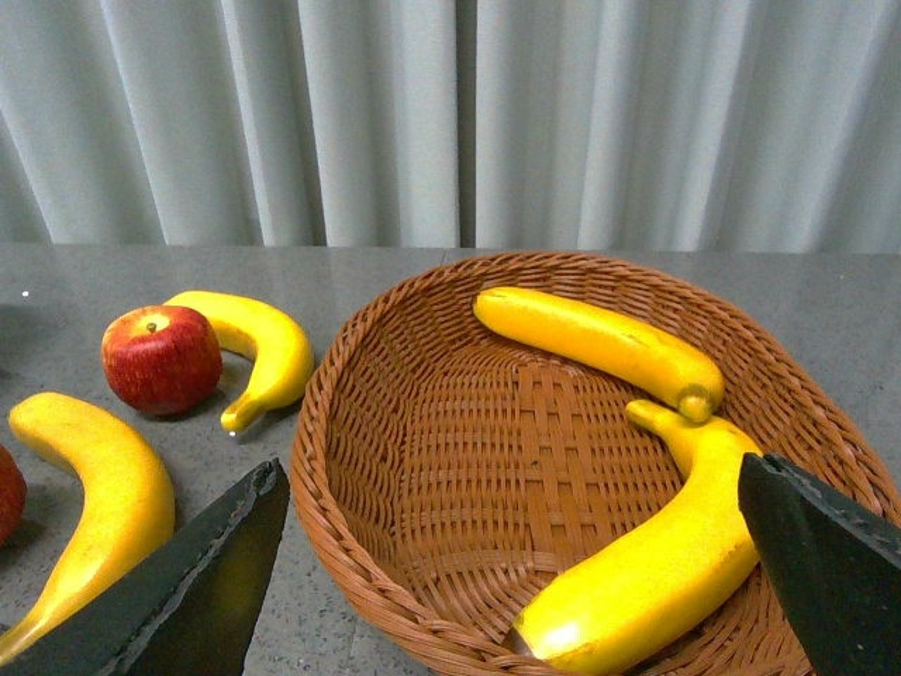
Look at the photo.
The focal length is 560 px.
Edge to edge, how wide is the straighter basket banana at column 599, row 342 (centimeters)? 3.9 centimetres
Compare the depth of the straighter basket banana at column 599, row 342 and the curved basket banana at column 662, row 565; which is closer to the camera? the curved basket banana
